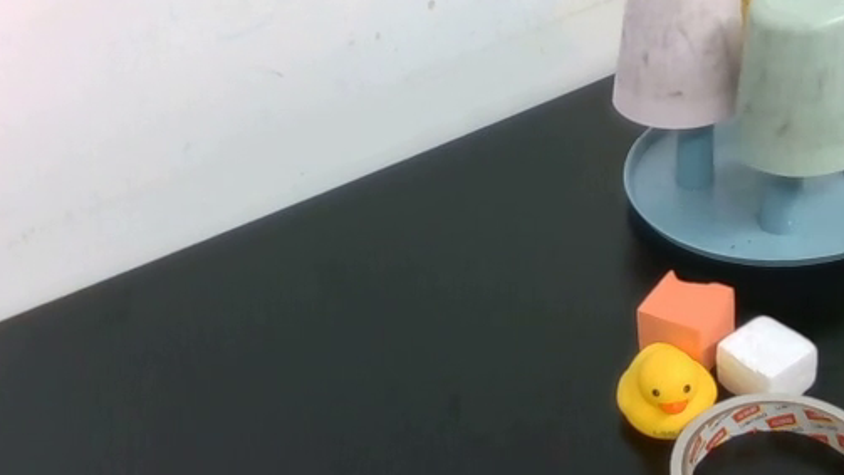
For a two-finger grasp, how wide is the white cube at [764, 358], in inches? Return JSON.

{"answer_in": 1.9}

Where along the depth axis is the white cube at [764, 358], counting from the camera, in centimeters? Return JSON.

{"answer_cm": 50.6}

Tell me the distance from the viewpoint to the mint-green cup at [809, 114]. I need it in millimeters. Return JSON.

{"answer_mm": 529}

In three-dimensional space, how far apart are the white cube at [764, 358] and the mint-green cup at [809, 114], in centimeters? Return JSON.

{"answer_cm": 13.0}

